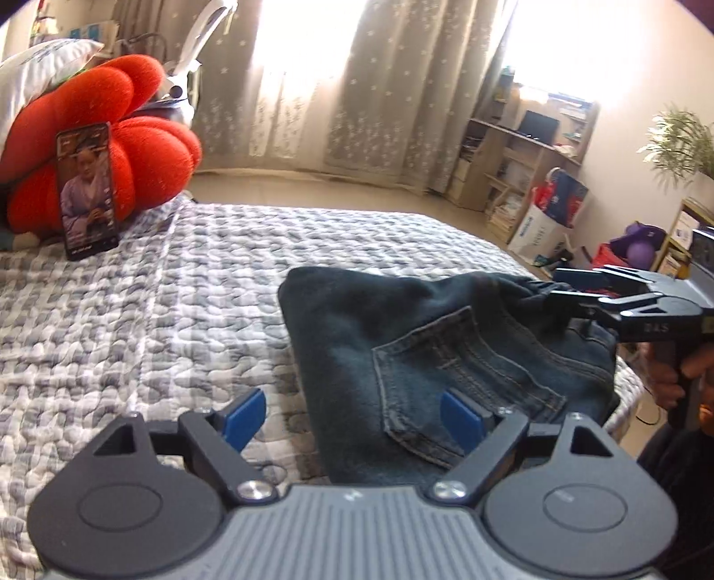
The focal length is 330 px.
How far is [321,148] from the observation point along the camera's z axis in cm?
194.8

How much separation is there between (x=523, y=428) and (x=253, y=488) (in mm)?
70

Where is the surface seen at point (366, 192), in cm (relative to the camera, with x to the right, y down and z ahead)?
(9.4, -78.3, 204.4)

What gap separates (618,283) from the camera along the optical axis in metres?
0.225

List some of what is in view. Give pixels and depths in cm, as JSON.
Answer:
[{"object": "orange cushion", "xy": [147, 147], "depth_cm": 35.2}, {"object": "folded jeans", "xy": [446, 357], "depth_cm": 21.0}, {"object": "phone", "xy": [87, 192], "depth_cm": 28.2}, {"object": "curtains", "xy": [357, 89], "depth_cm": 173.4}, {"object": "quilted bedspread", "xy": [156, 312], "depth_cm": 25.1}]

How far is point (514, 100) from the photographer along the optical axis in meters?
2.004

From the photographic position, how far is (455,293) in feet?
0.787

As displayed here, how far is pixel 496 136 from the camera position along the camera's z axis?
205.0 centimetres

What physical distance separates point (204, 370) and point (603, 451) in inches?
9.14

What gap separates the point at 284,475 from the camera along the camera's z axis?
0.173 metres

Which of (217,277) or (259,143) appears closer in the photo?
(217,277)

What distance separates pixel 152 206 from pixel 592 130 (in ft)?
7.435

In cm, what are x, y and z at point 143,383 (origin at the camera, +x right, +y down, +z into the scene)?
(-14.3, 4.8, 19.4)

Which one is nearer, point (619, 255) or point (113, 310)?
point (113, 310)

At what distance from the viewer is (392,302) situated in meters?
0.226

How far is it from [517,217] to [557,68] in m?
1.249

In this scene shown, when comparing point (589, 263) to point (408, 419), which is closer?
point (408, 419)

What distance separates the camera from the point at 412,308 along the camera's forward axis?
229mm
